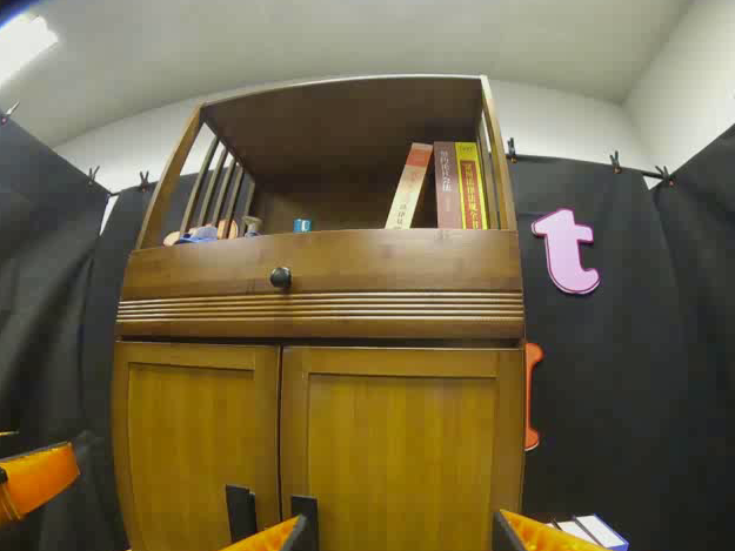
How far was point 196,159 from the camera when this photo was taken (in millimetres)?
1487

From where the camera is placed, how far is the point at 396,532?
1.088 feet

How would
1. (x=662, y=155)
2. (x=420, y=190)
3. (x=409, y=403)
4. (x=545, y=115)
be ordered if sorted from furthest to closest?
(x=545, y=115)
(x=662, y=155)
(x=420, y=190)
(x=409, y=403)

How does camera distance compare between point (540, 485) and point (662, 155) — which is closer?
point (540, 485)

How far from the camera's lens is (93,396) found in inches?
36.72

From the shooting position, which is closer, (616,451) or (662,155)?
(616,451)

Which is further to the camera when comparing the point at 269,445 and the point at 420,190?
the point at 420,190

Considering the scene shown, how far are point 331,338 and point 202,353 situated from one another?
17.4 centimetres

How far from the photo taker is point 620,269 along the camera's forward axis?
912 millimetres

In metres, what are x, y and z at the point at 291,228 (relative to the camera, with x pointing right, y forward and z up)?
(-0.200, 0.972, 0.145)

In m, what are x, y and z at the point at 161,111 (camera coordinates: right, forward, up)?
(-1.435, 2.127, 1.397)

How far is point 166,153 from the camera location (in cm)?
183.2

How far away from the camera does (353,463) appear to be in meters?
0.373

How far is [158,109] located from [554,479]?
123.70 inches

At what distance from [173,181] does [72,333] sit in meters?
0.798

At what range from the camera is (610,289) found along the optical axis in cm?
89.2

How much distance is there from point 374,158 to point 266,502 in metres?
0.875

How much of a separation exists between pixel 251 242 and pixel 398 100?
48.5cm

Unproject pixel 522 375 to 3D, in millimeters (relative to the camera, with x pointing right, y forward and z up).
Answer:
(172, 375, -120)

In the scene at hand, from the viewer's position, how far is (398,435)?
0.377 m

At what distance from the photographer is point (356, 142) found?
0.876m

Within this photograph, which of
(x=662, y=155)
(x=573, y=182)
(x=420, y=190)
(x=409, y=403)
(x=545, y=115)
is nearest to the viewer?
(x=409, y=403)

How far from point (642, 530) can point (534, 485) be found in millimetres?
403
